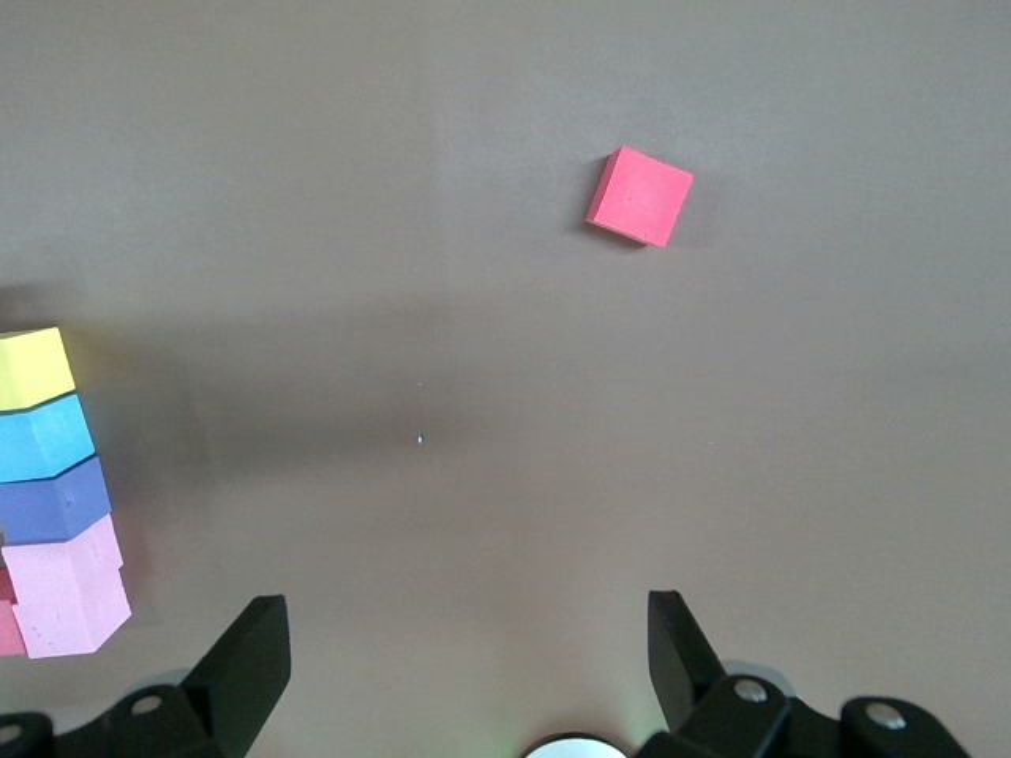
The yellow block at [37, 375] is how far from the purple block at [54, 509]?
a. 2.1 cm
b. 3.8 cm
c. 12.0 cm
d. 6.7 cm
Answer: c. 12.0 cm
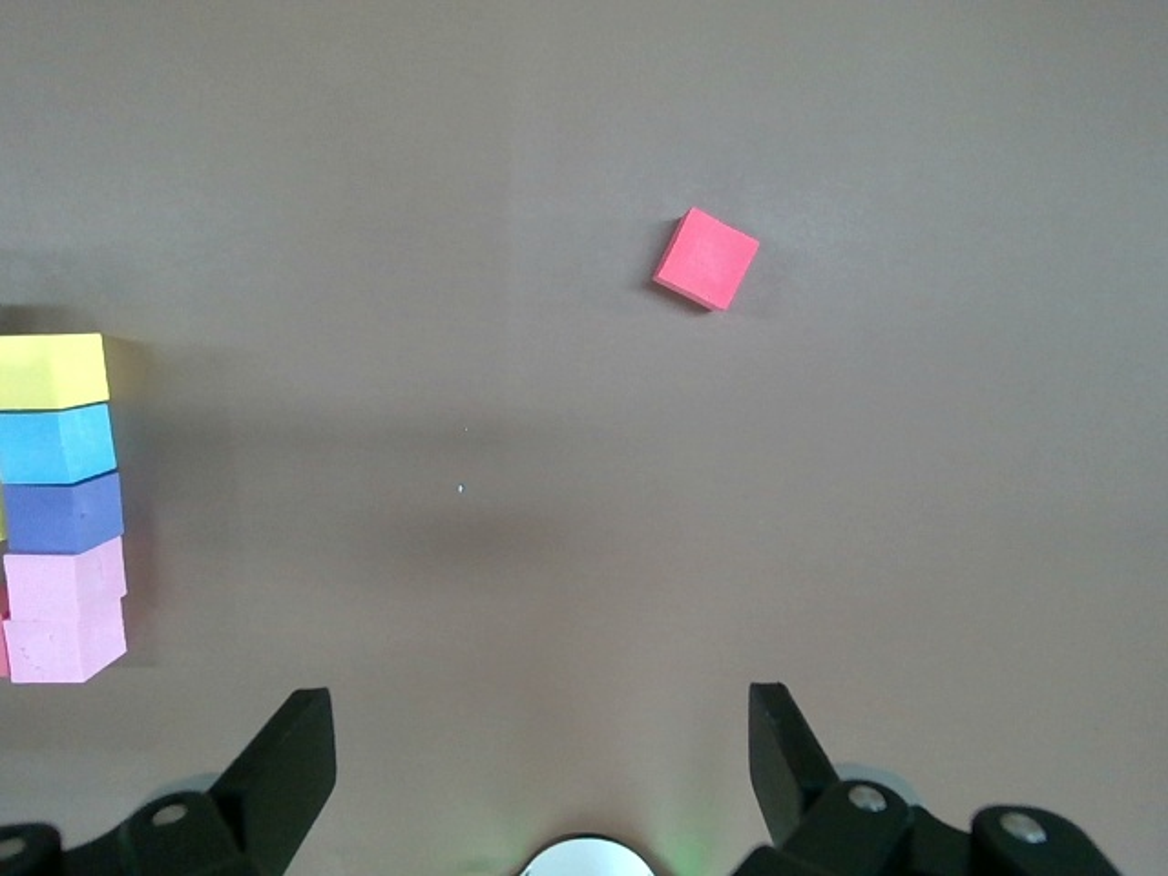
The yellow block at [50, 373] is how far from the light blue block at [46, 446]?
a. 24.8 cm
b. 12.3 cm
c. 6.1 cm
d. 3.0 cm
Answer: c. 6.1 cm
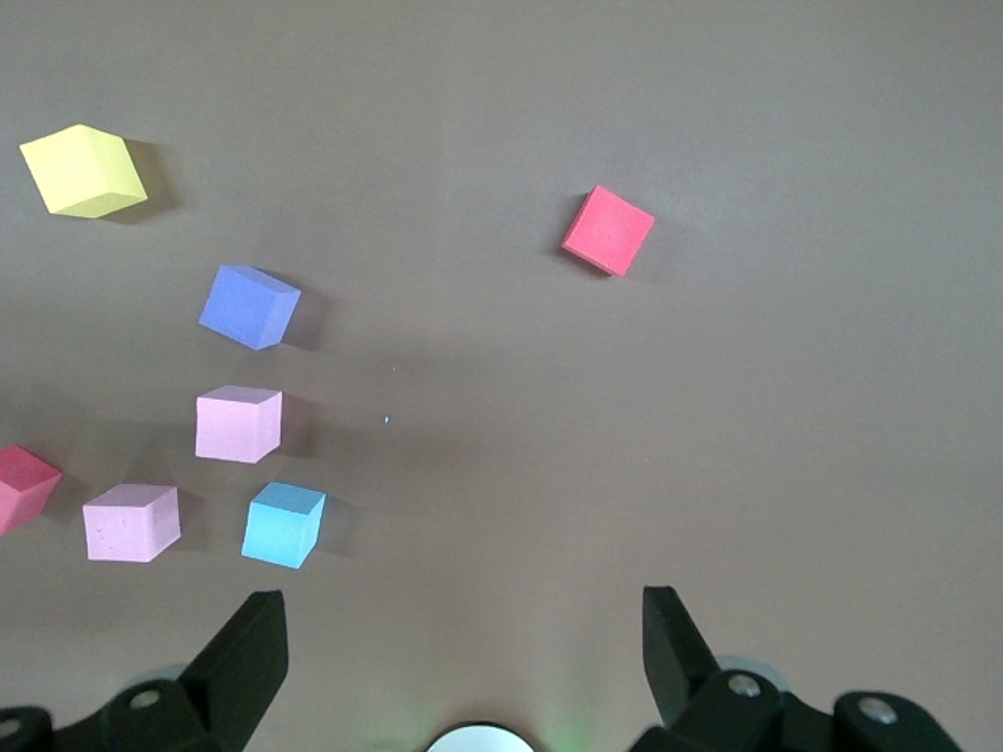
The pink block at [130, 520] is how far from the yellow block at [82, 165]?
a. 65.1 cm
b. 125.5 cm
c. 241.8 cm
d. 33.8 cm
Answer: d. 33.8 cm
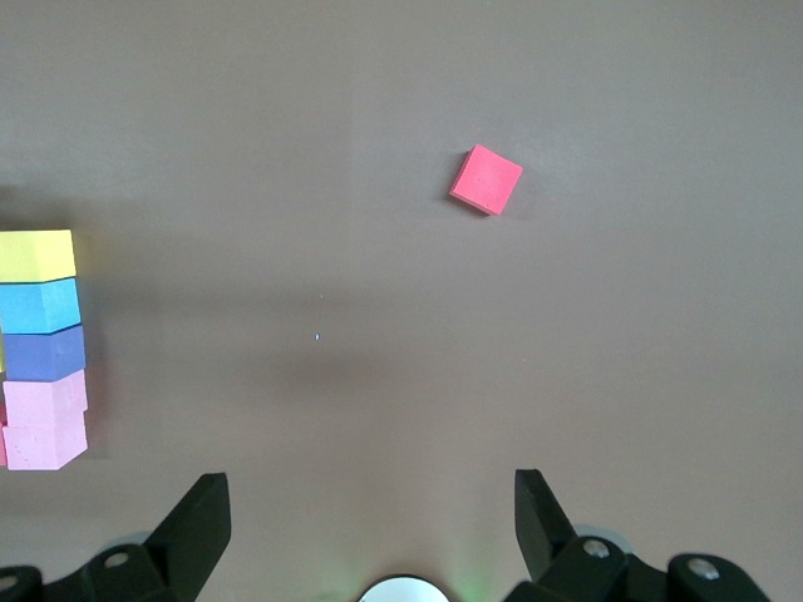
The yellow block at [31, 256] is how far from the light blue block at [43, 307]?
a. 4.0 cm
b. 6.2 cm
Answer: b. 6.2 cm
